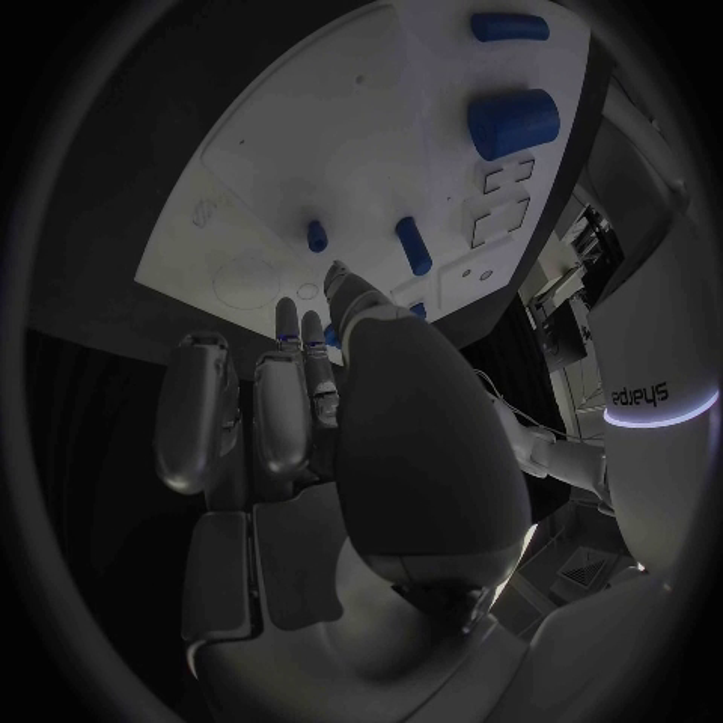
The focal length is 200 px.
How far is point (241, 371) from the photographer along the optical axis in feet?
1.038

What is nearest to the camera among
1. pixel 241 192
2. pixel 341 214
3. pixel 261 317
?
pixel 241 192

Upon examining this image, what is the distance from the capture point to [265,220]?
112 millimetres

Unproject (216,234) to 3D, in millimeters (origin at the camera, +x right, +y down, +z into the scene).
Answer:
(-99, -72, 114)

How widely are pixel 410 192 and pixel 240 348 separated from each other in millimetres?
254

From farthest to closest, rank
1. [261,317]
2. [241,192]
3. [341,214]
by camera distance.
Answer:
[261,317], [341,214], [241,192]

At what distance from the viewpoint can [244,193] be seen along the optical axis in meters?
0.092

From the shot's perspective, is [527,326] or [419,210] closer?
[419,210]

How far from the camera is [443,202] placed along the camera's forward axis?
0.145 meters

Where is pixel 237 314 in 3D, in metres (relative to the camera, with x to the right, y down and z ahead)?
(-0.128, -0.041, 0.196)

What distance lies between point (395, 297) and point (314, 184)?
0.170 m

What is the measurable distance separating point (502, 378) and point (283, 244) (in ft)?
4.424

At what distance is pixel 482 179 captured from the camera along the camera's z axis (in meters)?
0.122

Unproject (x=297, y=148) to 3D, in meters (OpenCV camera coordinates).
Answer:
(-0.031, -0.090, 0.082)

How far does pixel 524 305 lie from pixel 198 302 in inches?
63.97

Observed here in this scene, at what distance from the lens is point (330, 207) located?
120 mm

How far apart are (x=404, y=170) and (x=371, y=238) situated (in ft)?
0.174

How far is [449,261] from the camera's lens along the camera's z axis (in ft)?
0.734

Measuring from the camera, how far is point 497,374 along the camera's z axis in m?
1.081

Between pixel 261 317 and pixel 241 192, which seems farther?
pixel 261 317

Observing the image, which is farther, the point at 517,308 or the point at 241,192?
the point at 517,308

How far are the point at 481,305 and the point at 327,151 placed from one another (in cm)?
40.4

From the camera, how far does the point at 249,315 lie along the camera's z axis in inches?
8.08
